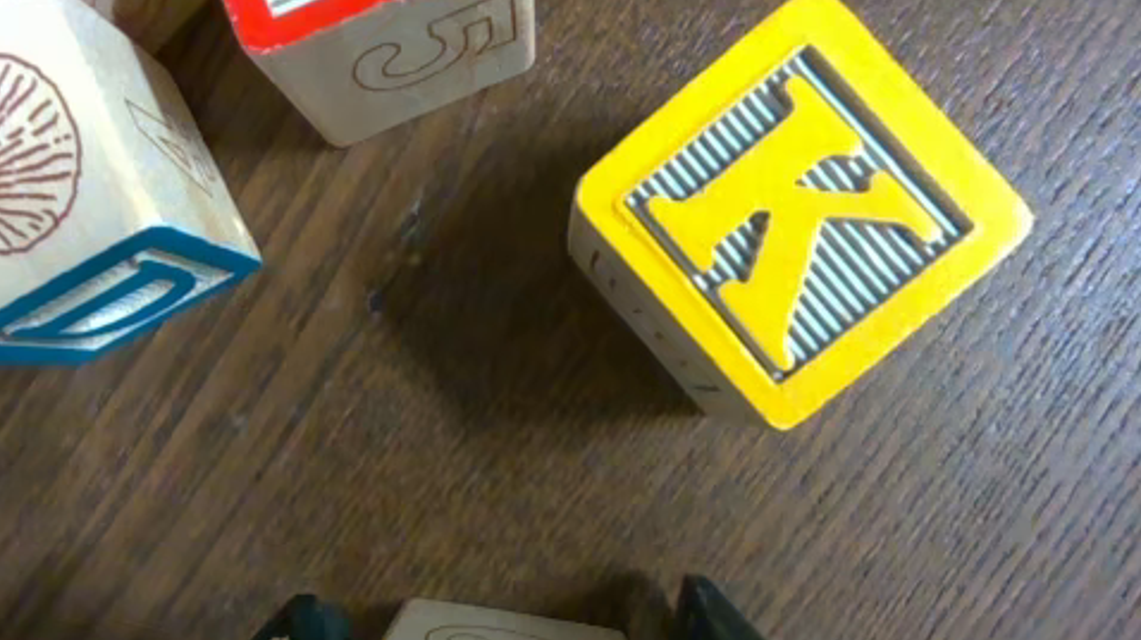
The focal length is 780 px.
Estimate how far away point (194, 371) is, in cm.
10.9
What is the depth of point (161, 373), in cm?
10.9
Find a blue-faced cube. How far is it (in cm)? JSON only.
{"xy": [29, 177], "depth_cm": 7.9}
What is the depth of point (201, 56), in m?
0.11
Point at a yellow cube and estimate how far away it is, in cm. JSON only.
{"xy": [798, 213], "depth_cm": 7.1}
